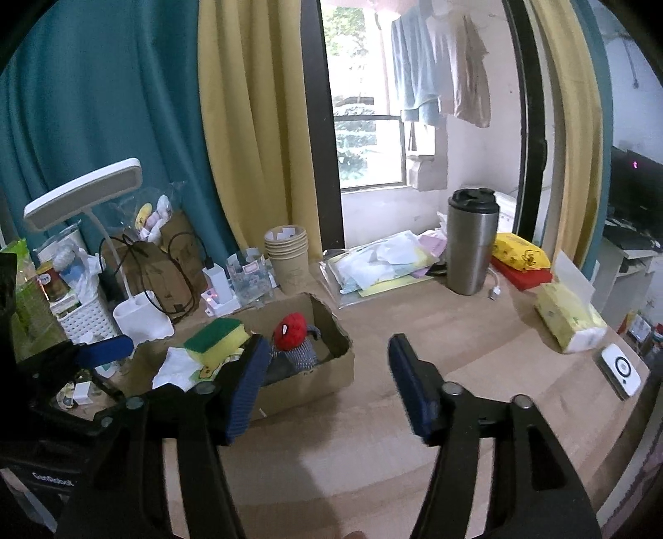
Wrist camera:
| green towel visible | nope |
| proximity winner the plush at (291, 330) vs the surface at (368, 52) | the plush at (291, 330) |
| the surface at (497, 256) or the steel tumbler farther away | the surface at (497, 256) |
| true distance the surface at (162, 350) to the sponge at (216, 337) | 111 mm |
